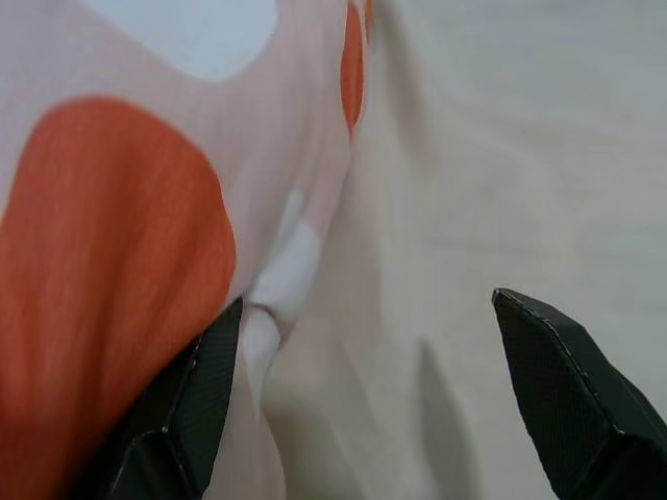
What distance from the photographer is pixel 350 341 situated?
15.9cm

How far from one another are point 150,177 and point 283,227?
0.047 m

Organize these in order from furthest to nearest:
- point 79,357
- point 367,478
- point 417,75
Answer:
point 417,75
point 367,478
point 79,357

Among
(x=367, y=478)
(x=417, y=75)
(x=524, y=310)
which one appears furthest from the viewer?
(x=417, y=75)

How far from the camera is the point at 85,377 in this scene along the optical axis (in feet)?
0.204

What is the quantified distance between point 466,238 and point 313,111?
0.096 m

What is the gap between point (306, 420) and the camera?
0.144 m

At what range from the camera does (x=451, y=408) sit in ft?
0.473

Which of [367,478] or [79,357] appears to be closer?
[79,357]

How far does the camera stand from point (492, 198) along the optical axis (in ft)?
0.631

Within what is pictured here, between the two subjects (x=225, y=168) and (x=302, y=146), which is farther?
(x=302, y=146)

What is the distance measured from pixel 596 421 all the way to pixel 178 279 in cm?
7.3

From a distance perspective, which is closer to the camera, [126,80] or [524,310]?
[126,80]

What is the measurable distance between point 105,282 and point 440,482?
0.396ft

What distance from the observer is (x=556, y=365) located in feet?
0.261

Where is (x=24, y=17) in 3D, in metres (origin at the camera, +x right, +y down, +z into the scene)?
(-0.046, -0.034, 0.064)

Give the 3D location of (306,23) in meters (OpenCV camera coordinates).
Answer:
(-0.007, -0.059, 0.113)

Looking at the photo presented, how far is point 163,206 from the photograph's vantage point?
0.069 metres

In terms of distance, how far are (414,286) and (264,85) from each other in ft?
0.346

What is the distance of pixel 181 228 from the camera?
0.235ft

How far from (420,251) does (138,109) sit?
0.438 ft

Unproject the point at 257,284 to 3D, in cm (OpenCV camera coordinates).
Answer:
(-2.0, 1.1, 11.1)

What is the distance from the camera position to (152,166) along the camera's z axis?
2.66 inches
